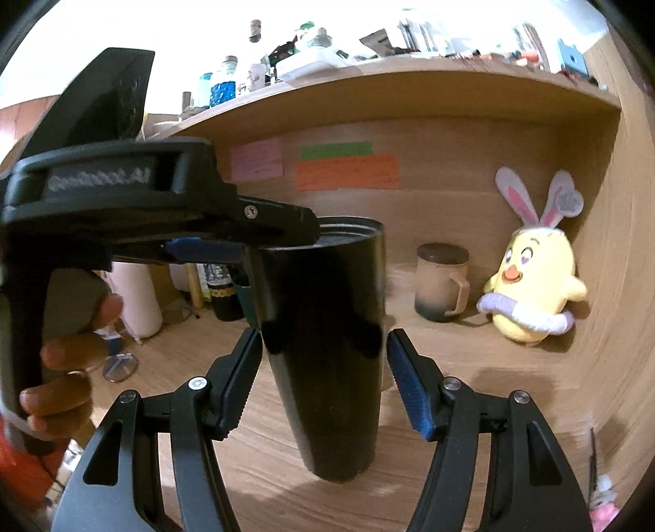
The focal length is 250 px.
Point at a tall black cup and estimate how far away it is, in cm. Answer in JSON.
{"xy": [319, 296], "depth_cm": 9.4}
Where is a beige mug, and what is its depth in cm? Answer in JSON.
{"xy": [442, 285], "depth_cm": 35.8}
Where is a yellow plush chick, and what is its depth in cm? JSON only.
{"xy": [535, 276], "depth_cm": 24.9}
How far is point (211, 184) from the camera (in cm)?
6.2
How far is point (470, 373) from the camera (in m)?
0.269
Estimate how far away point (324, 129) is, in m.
0.436
